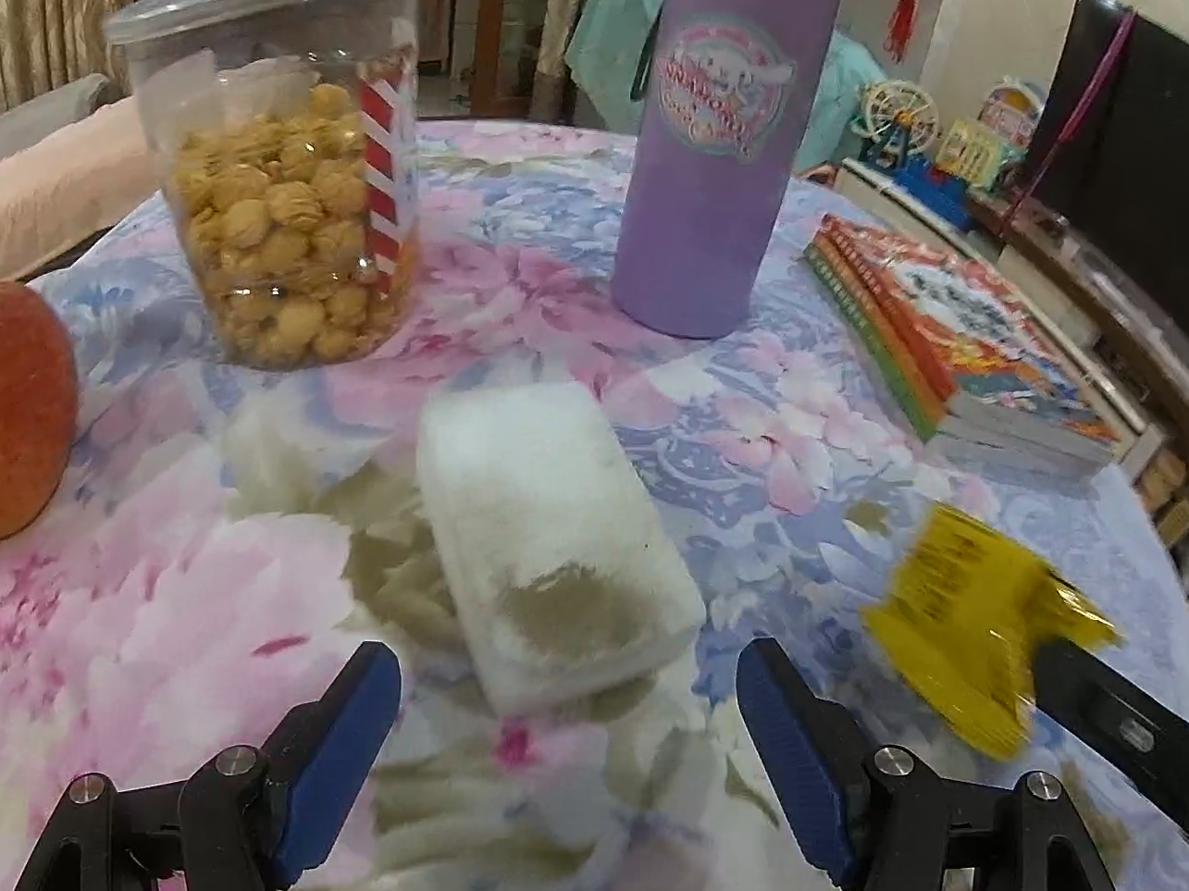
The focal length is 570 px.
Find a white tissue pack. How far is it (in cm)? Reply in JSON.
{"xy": [567, 577], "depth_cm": 11.6}
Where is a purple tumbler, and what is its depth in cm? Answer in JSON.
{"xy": [767, 47], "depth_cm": 13.4}
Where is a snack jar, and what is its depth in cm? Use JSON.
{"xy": [274, 72], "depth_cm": 11.1}
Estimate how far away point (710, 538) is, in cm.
16.3
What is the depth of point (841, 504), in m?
0.180
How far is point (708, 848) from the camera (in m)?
0.106
